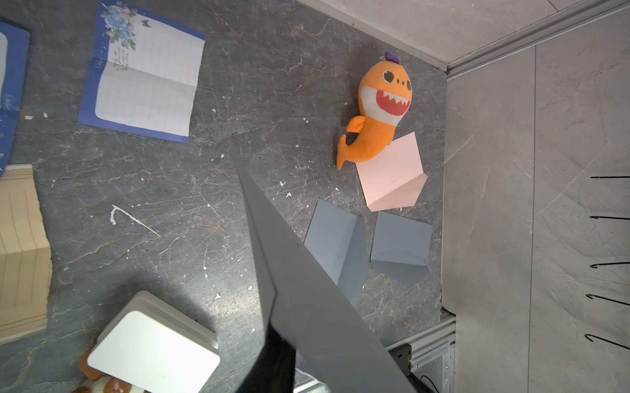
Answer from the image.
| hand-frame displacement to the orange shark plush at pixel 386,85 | 13.9 cm to the right, 6.2 cm up, 40.2 cm forward |
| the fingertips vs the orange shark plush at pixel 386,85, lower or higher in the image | lower |
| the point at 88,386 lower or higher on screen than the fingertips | lower |
